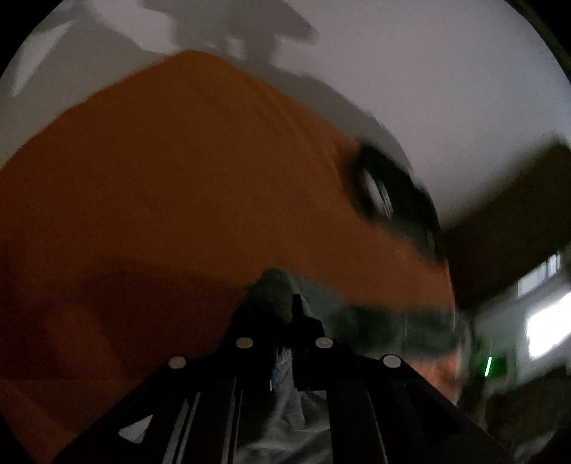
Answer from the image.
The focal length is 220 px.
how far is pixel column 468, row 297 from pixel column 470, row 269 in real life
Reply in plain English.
I get 18 centimetres.
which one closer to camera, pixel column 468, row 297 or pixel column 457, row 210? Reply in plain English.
That's pixel column 468, row 297.
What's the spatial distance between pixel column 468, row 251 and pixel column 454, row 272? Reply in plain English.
17 centimetres or so.
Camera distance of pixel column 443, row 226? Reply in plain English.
Depth: 131 centimetres.
